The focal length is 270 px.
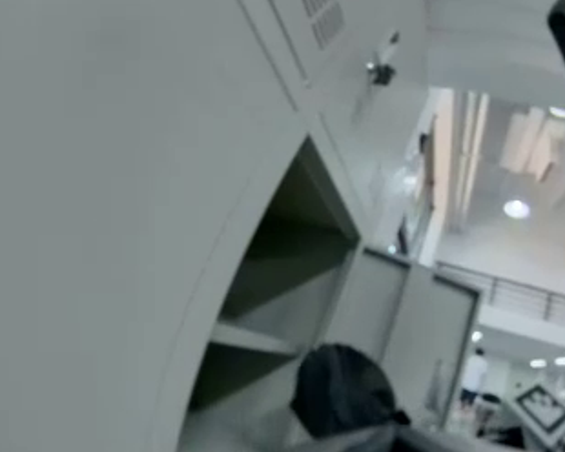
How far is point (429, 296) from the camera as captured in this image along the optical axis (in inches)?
16.36

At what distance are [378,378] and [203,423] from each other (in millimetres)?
429

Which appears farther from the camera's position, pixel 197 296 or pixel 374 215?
pixel 374 215

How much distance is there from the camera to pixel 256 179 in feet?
0.805

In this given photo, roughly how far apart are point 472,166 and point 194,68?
5.360 metres

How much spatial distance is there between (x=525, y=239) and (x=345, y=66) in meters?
6.287

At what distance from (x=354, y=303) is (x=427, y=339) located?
144 millimetres

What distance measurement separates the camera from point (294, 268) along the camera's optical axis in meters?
0.555

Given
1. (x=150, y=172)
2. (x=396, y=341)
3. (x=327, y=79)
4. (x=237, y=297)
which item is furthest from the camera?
(x=237, y=297)

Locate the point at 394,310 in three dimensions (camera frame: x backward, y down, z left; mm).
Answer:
(-416, 139, -181)

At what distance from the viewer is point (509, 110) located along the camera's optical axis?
3.170 m

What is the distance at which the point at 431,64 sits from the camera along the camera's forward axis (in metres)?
1.255

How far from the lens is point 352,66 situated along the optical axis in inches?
12.93

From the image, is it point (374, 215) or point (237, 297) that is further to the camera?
point (237, 297)

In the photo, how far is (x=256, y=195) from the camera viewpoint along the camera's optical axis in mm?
249

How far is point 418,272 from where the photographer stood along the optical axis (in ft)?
1.392

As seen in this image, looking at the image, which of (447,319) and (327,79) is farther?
(447,319)

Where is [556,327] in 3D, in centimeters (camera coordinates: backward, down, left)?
(-328.4, 177.3, -520.7)

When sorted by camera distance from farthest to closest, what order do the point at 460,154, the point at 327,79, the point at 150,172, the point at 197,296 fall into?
the point at 460,154, the point at 327,79, the point at 197,296, the point at 150,172

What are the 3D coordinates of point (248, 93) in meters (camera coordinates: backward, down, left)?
(-0.221, -0.101, 0.029)

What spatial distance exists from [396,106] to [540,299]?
5.967 m

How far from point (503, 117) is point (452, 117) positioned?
0.822 metres

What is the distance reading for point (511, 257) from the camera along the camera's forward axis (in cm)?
431.4
